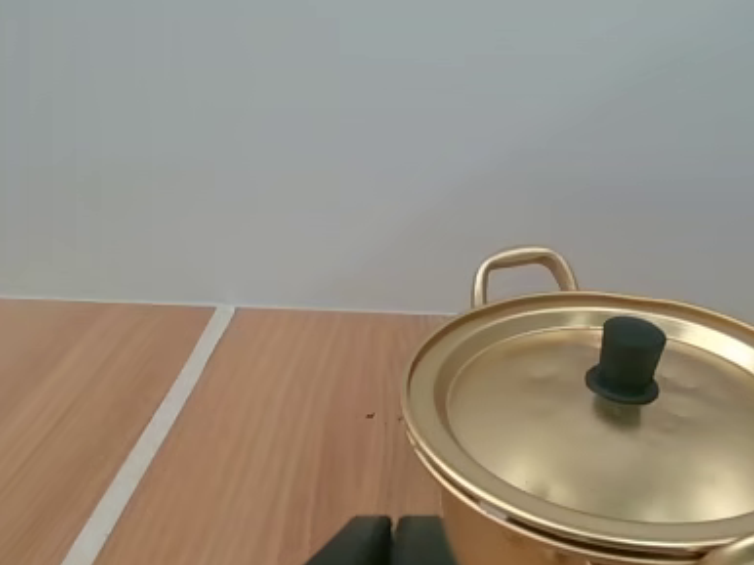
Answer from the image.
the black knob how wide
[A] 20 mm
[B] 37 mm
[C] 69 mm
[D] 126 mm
[A]

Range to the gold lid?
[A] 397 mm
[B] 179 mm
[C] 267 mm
[C]

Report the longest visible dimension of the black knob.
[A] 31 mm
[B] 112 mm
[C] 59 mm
[A]

